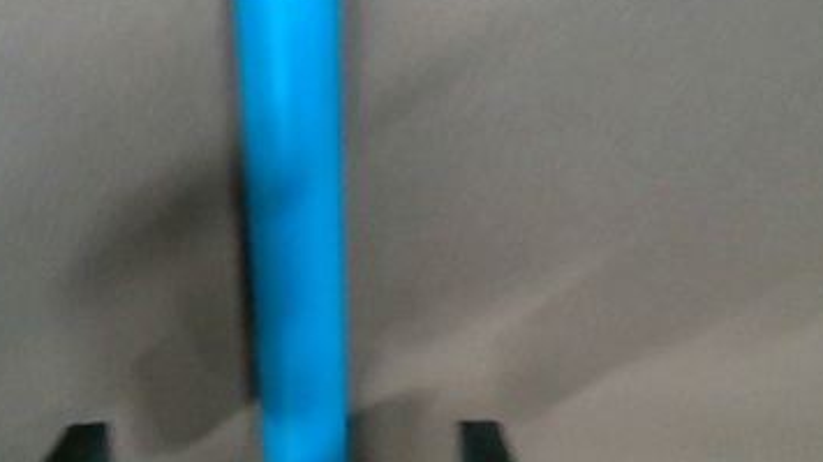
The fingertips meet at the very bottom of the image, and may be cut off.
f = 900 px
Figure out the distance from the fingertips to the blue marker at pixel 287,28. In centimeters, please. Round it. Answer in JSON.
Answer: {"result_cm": 8}
